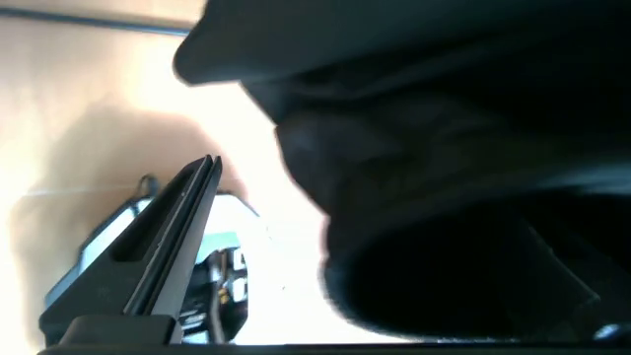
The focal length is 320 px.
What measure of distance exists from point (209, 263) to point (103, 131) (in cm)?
48.6

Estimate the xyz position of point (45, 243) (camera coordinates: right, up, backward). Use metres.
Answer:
(-0.747, -0.185, -0.888)

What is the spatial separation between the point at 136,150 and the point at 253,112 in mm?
385

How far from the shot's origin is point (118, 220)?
758 millimetres

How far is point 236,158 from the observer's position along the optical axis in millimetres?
1107

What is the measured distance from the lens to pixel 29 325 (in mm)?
890

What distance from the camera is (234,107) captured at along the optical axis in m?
1.084

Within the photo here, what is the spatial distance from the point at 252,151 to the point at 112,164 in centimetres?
42.5

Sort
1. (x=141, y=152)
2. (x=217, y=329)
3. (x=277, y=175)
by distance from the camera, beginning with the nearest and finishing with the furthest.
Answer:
(x=217, y=329) → (x=141, y=152) → (x=277, y=175)

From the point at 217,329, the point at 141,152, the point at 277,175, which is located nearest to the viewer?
the point at 217,329

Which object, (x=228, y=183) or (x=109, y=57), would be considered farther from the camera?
(x=228, y=183)

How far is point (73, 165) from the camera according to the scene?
0.896 m

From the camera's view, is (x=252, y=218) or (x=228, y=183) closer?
(x=252, y=218)

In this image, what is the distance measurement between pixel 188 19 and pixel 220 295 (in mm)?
825

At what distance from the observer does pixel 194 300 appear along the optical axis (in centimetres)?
86.3

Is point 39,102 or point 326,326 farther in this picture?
point 326,326

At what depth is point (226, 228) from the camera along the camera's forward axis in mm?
868

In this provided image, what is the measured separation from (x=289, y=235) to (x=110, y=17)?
88.3 centimetres

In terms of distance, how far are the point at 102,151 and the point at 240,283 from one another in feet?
1.815

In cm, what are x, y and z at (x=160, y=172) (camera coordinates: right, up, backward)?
(-47.9, 1.4, -100.0)

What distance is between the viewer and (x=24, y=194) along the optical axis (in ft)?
2.799

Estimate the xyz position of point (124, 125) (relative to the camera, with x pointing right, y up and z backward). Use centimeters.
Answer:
(-55.6, 14.9, -94.1)

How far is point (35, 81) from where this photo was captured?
0.834 m
